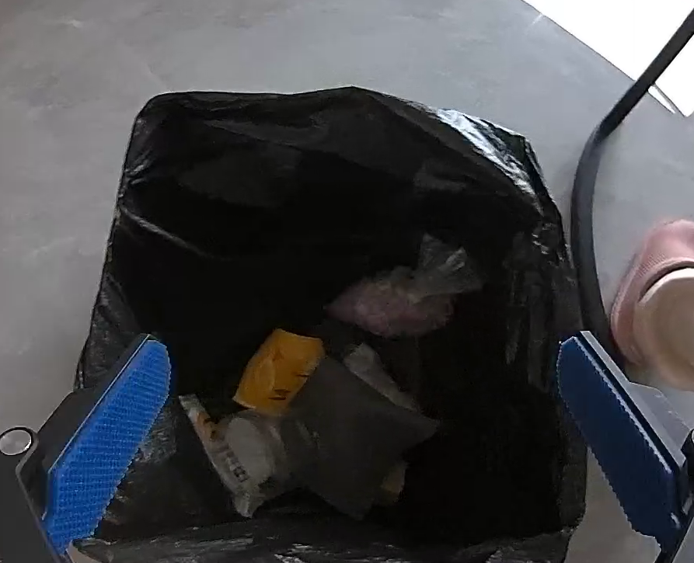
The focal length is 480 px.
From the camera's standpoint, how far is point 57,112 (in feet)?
1.840

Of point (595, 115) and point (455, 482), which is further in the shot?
point (595, 115)

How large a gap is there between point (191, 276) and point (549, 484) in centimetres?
30.9

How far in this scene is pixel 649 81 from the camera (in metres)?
0.535

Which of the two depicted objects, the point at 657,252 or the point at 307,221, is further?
the point at 657,252

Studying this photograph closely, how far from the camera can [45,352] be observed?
463 millimetres

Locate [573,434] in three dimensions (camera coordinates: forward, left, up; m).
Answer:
(0.283, -0.148, -0.106)

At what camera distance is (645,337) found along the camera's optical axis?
19.01 inches

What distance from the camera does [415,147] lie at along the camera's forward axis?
341 mm

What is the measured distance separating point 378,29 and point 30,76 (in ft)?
1.832

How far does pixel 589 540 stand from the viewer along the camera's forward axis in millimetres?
455

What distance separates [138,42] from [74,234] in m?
0.321

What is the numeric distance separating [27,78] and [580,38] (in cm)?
96.1

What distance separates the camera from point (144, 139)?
0.310 m

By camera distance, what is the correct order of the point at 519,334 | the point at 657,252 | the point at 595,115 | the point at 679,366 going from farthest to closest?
the point at 595,115, the point at 657,252, the point at 679,366, the point at 519,334

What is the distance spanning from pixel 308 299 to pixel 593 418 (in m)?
0.372

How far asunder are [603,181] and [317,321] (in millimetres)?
462

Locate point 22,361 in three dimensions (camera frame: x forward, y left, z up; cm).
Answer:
(45.5, 37.0, -10.4)

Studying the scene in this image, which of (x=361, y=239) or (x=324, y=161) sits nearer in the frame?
(x=324, y=161)

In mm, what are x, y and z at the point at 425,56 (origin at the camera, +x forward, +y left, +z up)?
(659, -118, 337)

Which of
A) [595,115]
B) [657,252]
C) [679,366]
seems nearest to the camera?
[679,366]

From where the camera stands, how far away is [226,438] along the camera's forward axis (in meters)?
0.407

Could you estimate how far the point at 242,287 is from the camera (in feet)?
1.369
